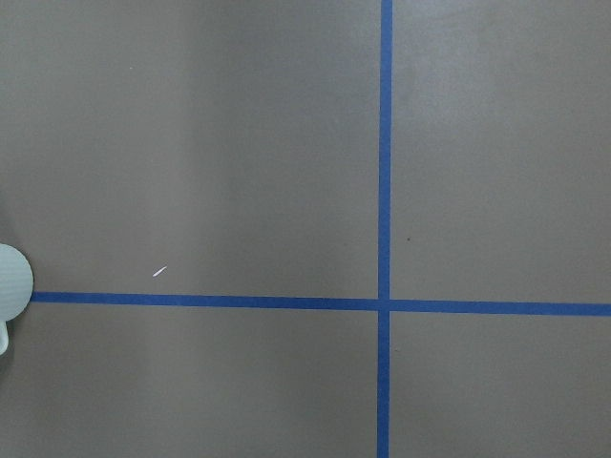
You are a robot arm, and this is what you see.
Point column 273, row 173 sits forty centimetres from the camera.
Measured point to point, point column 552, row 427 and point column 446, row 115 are twenty-seven centimetres apart.
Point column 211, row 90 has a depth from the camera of forty-one centimetres.
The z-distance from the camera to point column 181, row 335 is forty centimetres.
